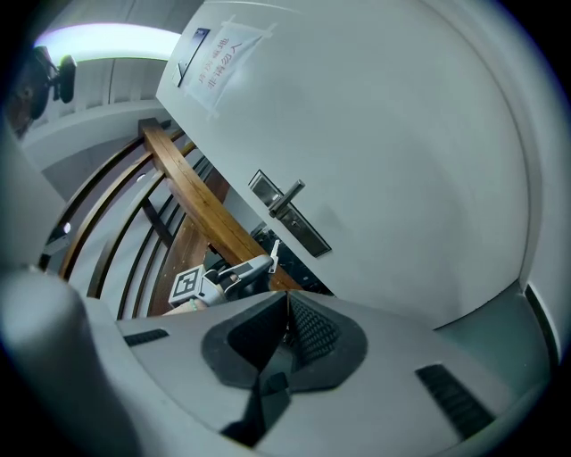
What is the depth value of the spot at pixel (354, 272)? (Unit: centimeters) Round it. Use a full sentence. In camera coordinates, the spot at pixel (354, 272) has a depth of 43cm.
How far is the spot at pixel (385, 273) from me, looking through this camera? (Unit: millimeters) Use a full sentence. The estimated depth of the spot at pixel (385, 273) from the camera is 383mm.
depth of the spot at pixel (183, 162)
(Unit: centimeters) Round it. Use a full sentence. In camera coordinates, the spot at pixel (183, 162) has a depth of 69cm.
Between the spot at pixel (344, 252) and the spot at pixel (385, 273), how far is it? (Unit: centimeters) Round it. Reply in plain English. Straight-line distance, the spot at pixel (385, 273) to the spot at pixel (344, 252): 17cm.
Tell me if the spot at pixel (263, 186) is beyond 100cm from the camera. No
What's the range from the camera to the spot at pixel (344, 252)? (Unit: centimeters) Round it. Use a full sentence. In this image, the depth of the spot at pixel (344, 252) is roughly 41cm.
